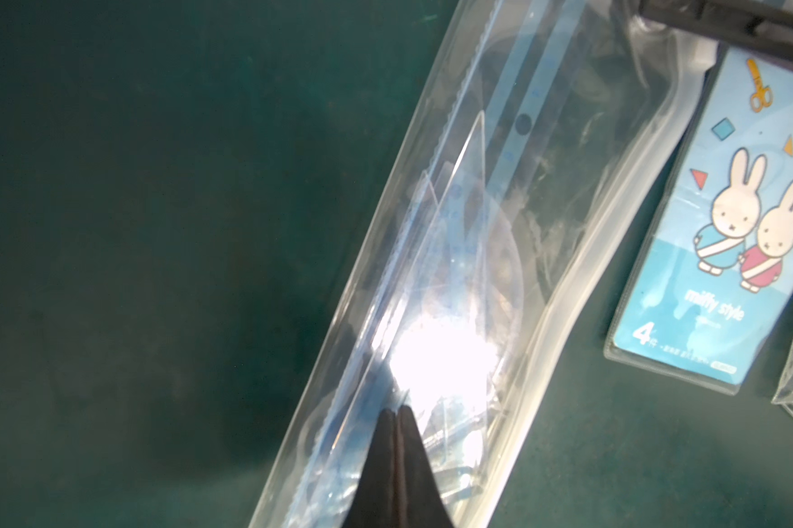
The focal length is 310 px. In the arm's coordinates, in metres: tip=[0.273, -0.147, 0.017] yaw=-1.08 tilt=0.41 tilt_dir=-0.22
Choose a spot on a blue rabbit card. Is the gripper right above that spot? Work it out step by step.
Blue rabbit card: pixel (731, 245)
Spot straight below the gripper: (385, 408)
Offset right in the picture ~ 0.144 m
Offset up in the picture ~ 0.049 m
Picture right, in the arm's axes = (cos(yaw), sin(yaw)) = (cos(-1.08), sin(-1.08)) = (0.471, -0.882)
Picture up, in the arm's axes = (-sin(yaw), cos(yaw)) = (0.882, 0.471)
Move = offset right * picture right + offset up * picture up = 0.144 * (0.471, -0.882) + 0.049 * (0.882, 0.471) = (0.111, -0.104) m
Goal = tip + move = (0.273, -0.147) + (0.111, -0.104) = (0.384, -0.251) m
Distance to move = sqrt(0.111**2 + (-0.104)**2) = 0.152 m
Lined up (within 0.02 m)? 0.152 >= 0.02, so no
